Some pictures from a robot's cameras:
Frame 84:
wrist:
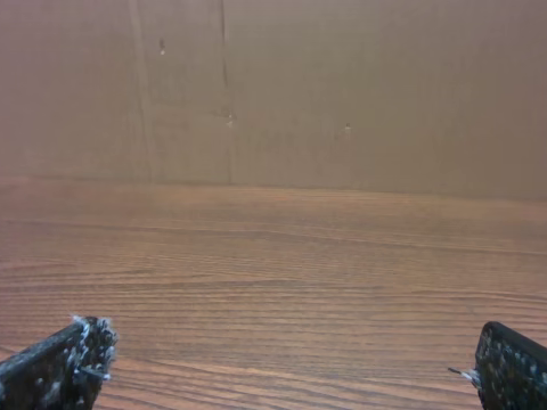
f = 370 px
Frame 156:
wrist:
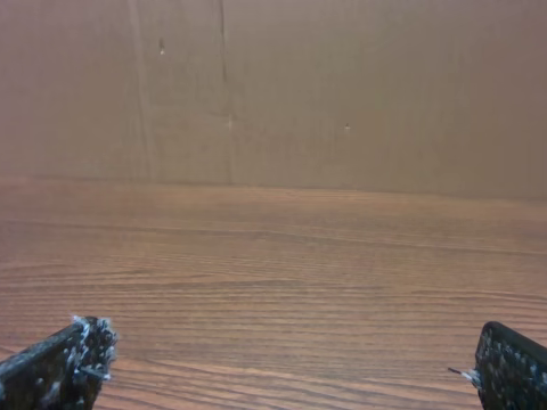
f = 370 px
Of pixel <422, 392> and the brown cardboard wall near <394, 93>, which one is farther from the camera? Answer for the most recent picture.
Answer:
the brown cardboard wall near <394, 93>
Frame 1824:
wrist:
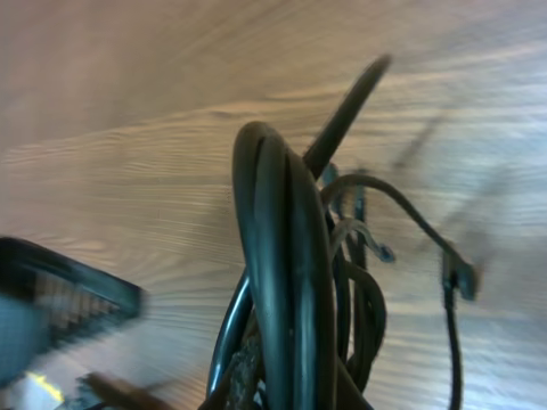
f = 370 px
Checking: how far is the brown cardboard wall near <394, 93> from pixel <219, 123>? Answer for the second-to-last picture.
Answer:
282 mm
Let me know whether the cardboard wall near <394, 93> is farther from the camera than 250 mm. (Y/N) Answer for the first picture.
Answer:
Y
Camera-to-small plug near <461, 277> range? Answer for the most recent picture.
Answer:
236 mm
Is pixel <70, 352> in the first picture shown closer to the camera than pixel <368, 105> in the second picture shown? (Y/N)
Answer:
Y
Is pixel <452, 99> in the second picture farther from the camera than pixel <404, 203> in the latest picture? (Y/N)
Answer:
Y
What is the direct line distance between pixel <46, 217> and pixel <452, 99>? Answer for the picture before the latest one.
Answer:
628 mm
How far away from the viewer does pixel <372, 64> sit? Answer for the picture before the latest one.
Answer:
537 mm
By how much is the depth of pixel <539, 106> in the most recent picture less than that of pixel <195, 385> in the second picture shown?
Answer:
88 mm
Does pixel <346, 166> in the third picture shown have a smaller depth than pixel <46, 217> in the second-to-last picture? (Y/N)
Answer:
Y
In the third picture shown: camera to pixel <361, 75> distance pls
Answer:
281 mm
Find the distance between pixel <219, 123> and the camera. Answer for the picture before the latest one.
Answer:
614 mm
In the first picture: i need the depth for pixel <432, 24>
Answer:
501 mm
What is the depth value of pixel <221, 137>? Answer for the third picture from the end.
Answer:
624 mm
